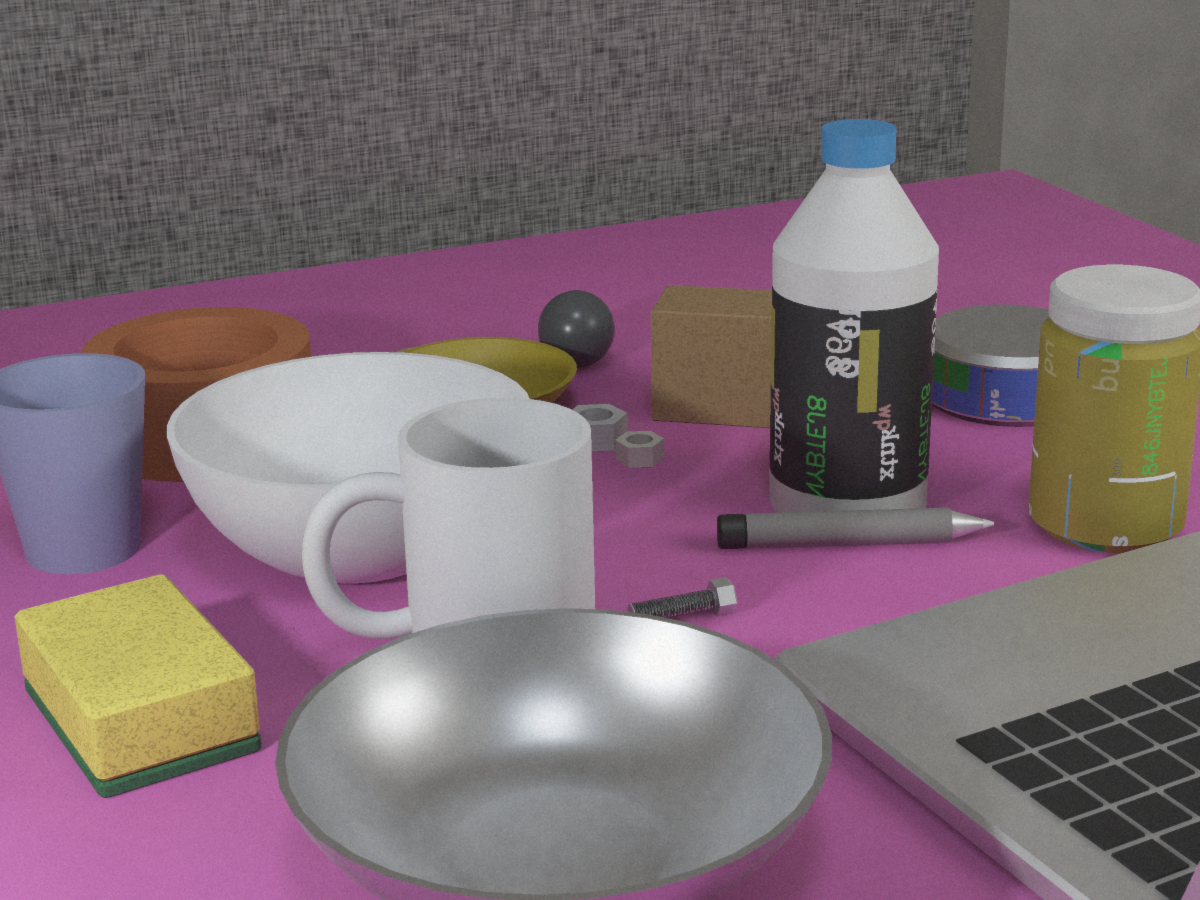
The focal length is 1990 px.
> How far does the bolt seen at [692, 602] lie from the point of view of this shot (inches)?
30.2 in
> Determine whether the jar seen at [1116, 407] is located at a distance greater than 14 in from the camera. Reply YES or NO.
YES
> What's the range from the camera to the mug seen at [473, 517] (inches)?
26.8 in
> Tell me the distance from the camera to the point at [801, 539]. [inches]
32.3 in
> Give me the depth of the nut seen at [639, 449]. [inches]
35.6 in
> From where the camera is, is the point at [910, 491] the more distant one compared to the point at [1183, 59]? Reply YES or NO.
NO
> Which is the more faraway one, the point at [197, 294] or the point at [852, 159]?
the point at [197, 294]
